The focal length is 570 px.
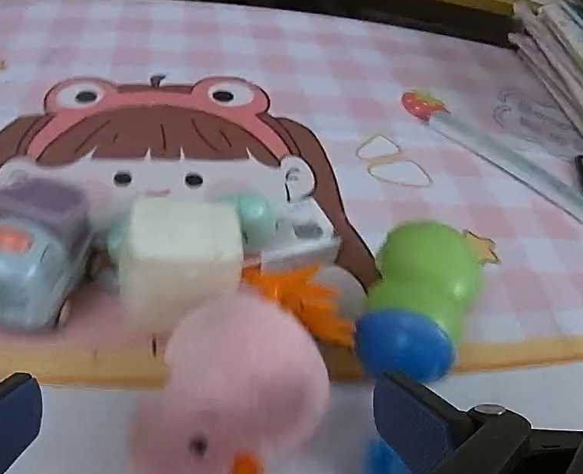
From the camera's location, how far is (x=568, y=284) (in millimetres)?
301

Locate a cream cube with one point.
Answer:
(179, 260)

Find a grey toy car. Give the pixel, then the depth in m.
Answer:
(26, 264), 0.192 m

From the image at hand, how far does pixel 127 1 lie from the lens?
442 millimetres

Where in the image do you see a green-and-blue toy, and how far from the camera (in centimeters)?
(420,295), 21.8 centimeters

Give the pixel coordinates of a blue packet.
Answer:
(386, 467)

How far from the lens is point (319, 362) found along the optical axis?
0.598 feet

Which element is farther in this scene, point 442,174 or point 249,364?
point 442,174

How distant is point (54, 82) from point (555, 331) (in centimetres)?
33.4

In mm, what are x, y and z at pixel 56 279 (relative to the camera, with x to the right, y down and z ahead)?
(-88, 16, 203)

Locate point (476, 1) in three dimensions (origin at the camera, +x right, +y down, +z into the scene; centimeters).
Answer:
(19.1, -23.2, 51.9)

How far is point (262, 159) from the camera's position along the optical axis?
32.0 cm

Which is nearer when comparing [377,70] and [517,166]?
[517,166]

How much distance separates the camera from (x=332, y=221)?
296mm

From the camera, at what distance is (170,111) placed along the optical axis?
1.110 feet

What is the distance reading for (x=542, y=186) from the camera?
35.8 centimetres

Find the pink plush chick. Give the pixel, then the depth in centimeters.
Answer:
(233, 394), 16.4 centimeters

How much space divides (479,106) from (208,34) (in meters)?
0.219

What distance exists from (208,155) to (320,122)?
8.4 cm

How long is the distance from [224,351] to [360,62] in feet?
1.052

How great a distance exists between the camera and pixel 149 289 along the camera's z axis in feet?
0.656

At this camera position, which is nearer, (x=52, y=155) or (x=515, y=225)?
(x=52, y=155)
